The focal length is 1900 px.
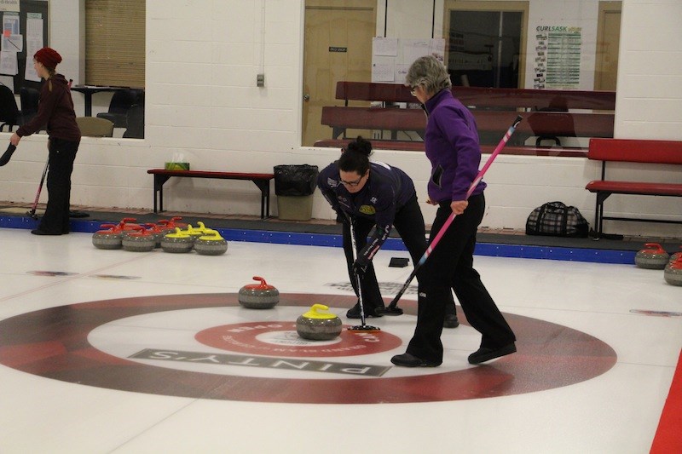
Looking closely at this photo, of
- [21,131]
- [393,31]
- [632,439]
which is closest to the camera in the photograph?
[632,439]

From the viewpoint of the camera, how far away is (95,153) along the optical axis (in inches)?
805

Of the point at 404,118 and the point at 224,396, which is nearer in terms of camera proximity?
the point at 224,396

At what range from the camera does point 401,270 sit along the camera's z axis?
14.8 meters

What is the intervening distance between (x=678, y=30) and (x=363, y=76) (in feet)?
11.7

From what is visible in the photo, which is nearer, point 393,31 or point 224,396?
point 224,396

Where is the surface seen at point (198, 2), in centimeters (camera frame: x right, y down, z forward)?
(-149, -235, 1986)

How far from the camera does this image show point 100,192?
807 inches

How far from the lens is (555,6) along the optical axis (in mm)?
19187

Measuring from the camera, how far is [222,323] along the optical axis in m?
10.2

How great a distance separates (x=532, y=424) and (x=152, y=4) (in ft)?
45.7

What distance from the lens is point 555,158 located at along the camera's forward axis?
18.7 metres

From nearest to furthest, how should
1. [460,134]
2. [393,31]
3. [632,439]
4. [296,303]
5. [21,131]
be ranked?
[632,439], [460,134], [296,303], [21,131], [393,31]

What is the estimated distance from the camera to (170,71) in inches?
794

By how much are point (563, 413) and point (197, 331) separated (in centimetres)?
299

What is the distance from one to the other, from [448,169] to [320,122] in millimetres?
11708

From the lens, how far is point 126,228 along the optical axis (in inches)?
626

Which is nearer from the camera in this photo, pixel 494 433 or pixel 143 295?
pixel 494 433

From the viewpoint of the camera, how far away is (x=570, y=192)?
61.1 feet

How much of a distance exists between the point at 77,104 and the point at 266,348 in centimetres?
1257

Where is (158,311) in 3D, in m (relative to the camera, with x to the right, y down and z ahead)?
(-1.03, 0.48, 10.70)

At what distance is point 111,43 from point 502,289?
30.1ft

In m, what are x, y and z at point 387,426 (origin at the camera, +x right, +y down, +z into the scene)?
(0.17, 0.71, 6.74)
